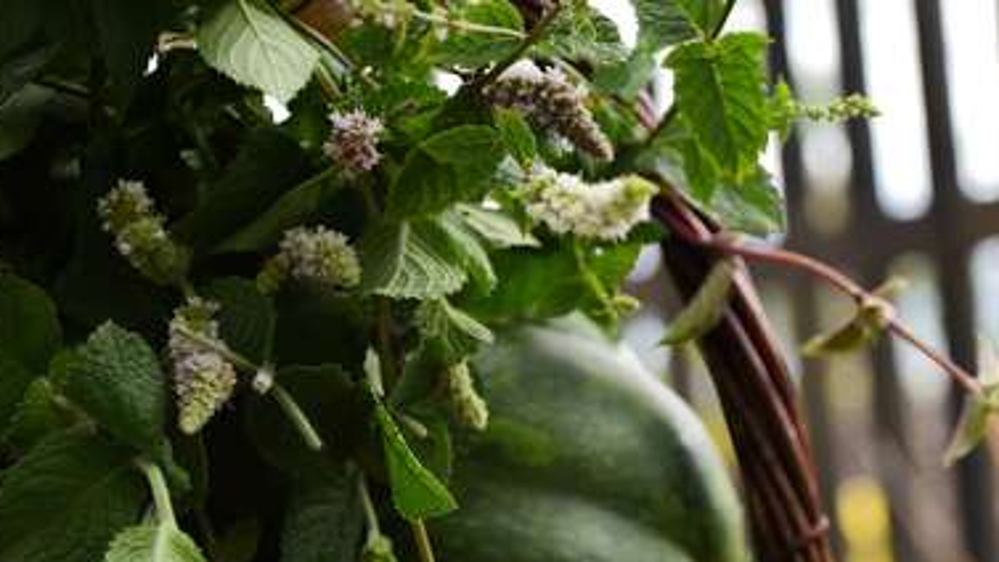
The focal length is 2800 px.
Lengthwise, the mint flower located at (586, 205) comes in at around 33 mm.
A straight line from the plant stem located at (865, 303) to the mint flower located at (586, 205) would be 167 mm long.
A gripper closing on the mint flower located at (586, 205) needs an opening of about 14 mm.
